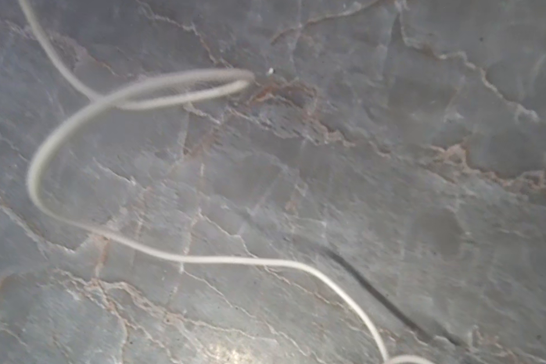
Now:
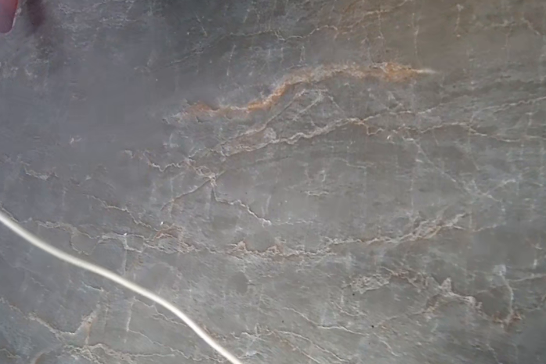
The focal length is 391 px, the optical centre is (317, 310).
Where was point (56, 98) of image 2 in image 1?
out of view
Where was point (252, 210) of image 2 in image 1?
[491, 79]
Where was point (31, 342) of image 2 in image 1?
out of view
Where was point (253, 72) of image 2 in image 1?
out of view
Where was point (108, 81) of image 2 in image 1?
out of view
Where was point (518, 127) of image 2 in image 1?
out of view
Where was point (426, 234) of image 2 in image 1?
out of view
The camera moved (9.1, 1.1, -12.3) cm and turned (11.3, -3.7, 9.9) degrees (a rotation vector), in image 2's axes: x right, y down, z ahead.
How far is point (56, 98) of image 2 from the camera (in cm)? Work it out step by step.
In image 1: out of view, so can't triangulate
Depth ≈ 34.5 cm
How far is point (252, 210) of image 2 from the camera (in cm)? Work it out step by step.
In image 1: (491, 79)
Lens distortion: small, but non-square pixels can throw off triangulation
Depth ≈ 24.6 cm
